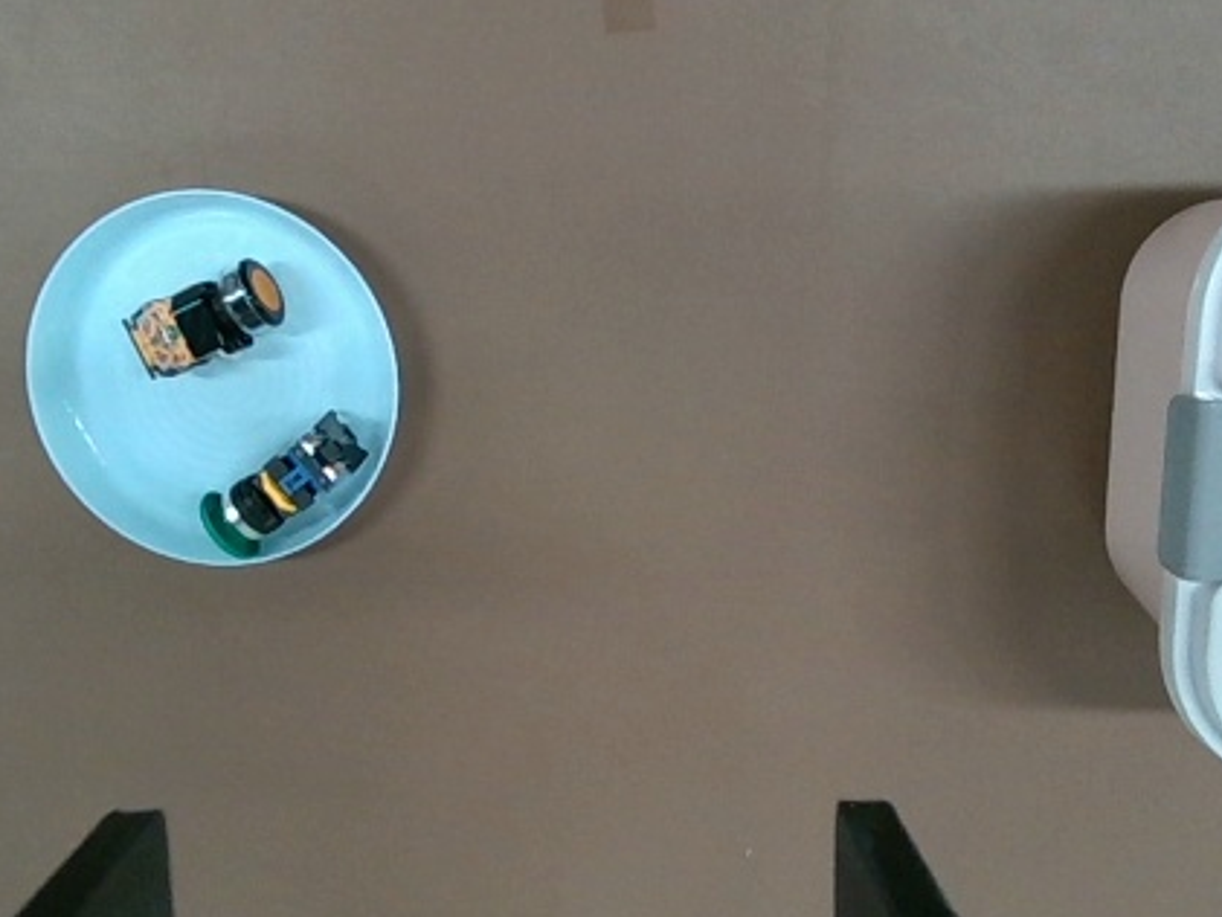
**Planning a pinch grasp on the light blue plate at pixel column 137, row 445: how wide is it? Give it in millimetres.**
185

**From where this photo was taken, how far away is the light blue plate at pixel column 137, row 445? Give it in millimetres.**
572

